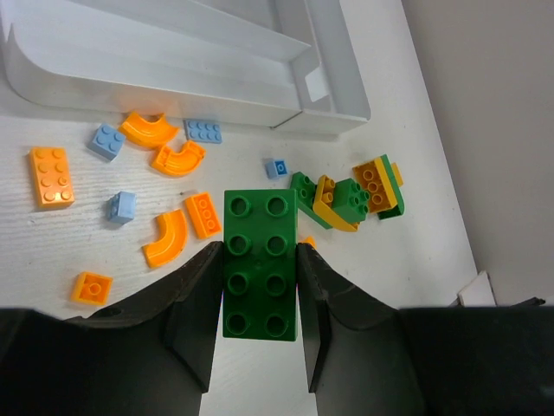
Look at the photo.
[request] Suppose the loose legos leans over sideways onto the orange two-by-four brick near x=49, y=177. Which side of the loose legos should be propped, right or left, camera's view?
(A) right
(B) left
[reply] B
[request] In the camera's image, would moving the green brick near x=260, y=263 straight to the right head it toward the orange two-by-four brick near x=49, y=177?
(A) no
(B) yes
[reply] A
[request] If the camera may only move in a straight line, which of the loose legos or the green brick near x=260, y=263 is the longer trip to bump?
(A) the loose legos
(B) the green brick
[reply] A
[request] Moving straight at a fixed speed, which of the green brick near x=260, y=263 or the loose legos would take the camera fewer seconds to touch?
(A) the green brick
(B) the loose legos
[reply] A
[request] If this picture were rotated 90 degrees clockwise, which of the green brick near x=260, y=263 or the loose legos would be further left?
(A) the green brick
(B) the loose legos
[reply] A
